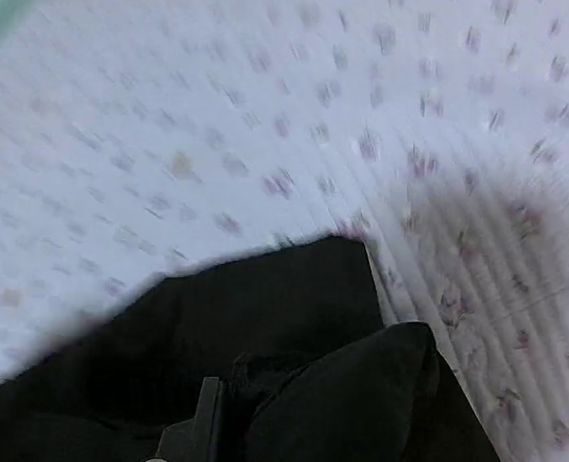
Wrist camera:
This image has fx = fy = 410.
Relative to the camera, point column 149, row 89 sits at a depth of 31.4 cm.
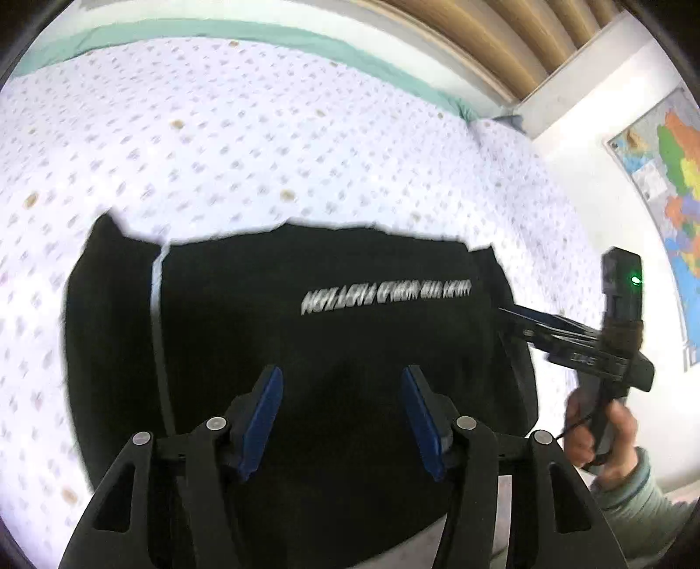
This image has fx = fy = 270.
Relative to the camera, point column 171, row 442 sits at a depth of 6.5 cm.
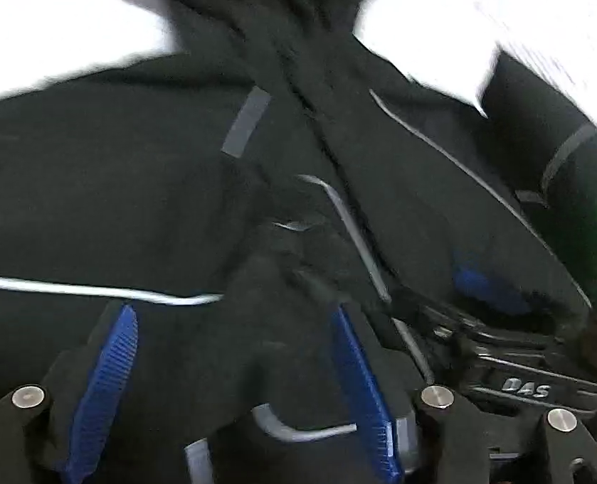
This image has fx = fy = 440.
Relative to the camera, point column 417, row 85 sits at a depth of 40.3 cm.
